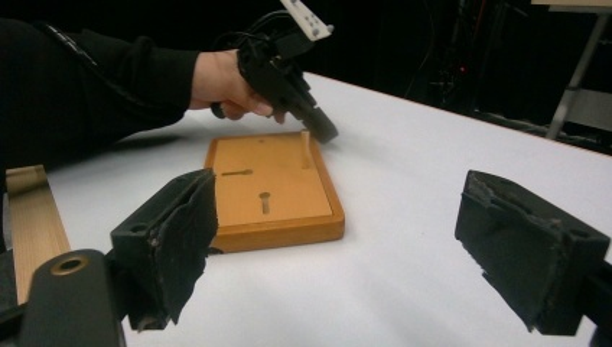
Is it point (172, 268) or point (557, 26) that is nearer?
point (172, 268)

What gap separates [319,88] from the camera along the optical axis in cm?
61.4

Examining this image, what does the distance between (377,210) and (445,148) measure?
0.16 metres

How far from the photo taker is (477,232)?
3.44 inches

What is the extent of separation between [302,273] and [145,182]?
0.21m

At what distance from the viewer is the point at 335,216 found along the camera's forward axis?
0.825ft

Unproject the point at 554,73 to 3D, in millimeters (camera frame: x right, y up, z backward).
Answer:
(1214, 487, -1515)

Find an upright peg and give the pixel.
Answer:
(305, 148)

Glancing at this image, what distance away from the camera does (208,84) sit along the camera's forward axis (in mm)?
342

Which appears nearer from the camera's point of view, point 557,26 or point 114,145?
point 114,145

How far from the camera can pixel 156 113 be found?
0.36 metres

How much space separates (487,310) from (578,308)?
0.523 ft

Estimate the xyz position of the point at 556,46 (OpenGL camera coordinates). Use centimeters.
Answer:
(118.0, 59.3, -146.5)

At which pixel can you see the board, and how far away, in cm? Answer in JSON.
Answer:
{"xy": [270, 188], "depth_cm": 28.6}

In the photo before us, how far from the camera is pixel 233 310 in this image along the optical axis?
0.20 m

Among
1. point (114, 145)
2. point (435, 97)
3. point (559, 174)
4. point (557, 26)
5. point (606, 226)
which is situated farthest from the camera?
point (435, 97)

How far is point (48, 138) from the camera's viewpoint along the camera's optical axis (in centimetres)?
31.6

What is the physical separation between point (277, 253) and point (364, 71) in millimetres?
1632

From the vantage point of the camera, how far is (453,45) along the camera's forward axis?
6.950 feet
